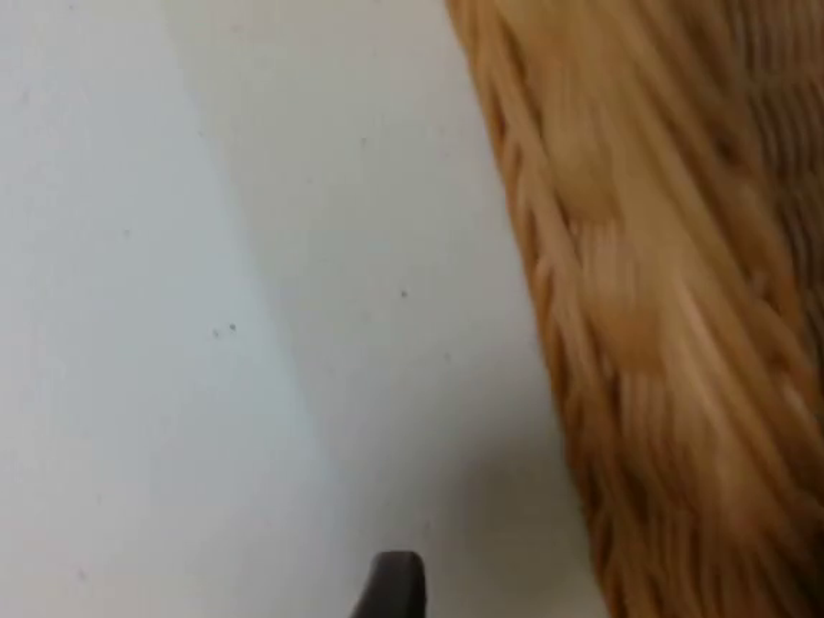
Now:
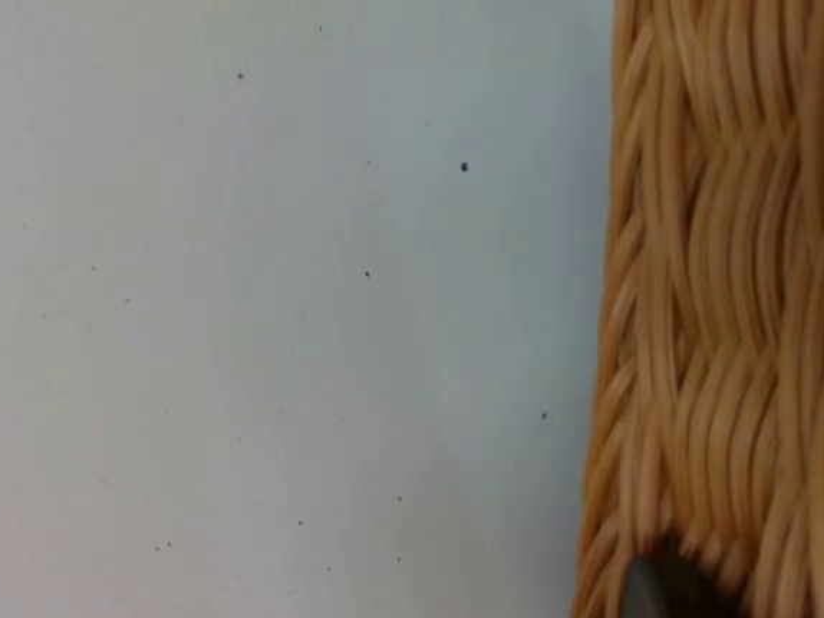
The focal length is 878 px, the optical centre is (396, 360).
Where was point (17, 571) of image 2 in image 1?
[20, 368]
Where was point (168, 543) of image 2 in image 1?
[228, 324]
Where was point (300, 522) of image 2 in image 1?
[402, 289]
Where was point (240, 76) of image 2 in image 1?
out of view
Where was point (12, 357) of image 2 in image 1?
out of view
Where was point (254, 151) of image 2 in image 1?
out of view
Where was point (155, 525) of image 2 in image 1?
[207, 298]
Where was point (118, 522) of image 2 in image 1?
[154, 295]
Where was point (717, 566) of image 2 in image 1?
moved
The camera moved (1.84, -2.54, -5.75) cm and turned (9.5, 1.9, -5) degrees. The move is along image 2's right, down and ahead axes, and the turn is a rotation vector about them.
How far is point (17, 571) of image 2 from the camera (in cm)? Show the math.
In image 1: (20, 368)
Lens distortion: small
With the camera's turn undone = (20, 368) rotated by (-9.5, -1.9, 5) degrees = (-26, 481)
Parallax in y = 481 − 571 = -90 px
Pixels from centre = 481 − 360 = 121 px
Depth = (focal length × move down − pixels from centre × move ahead) / parallax = (878 × (-2.54) − 121 × (-5.75)) / (-90) = (-2230.12 − (-695.75)) / (-90) = -1534.37 / (-90) = 17.0 cm
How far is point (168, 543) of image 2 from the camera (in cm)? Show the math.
In image 1: (228, 324)
Lens distortion: small
With the camera's turn undone = (228, 324) rotated by (-9.5, -1.9, 5) degrees = (194, 454)
Parallax in y = 454 − 543 = -89 px
Pixels from centre = 454 − 360 = 94 px
Depth = (focal length × move down − pixels from centre × move ahead) / parallax = (878 × (-2.54) − 94 × (-5.75)) / (-89) = (-2230.12 − (-540.5)) / (-89) = -1689.62 / (-89) = 19.0 cm
